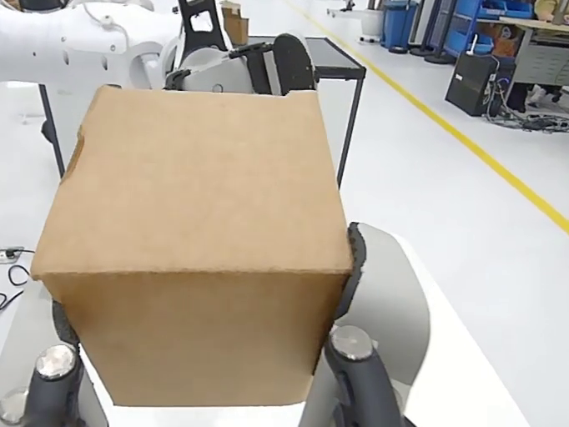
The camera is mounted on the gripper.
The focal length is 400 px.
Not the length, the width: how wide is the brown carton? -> I'd estimate 7.8 cm.
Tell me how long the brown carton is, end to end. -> Around 11.4 cm long.
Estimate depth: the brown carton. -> Roughly 10.0 cm.
